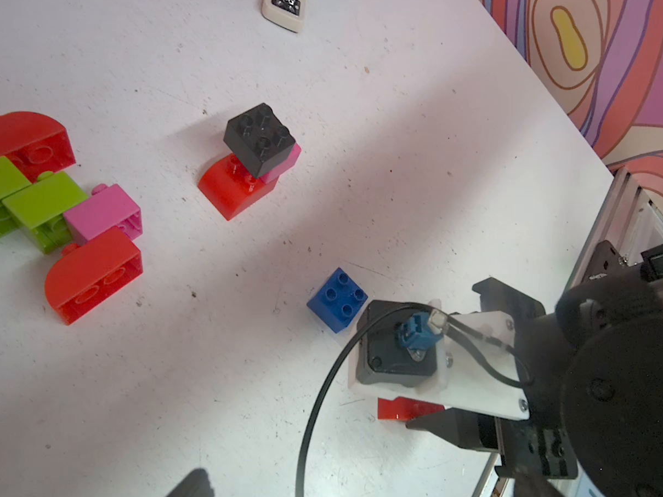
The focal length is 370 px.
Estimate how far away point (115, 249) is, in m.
0.20
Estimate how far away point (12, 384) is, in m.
0.19
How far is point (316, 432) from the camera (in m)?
0.25
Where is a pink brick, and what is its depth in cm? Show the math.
Position in the image: (107, 210)
Edge pixels: (99, 184), (104, 232)
Size in pixels = √((104 - 99)² + (232 - 184)²) = 48 px
True size ≈ 2.7 cm
Depth = focal length · true size / size in pixels = 370 · 2.7 / 48 = 20.8 cm
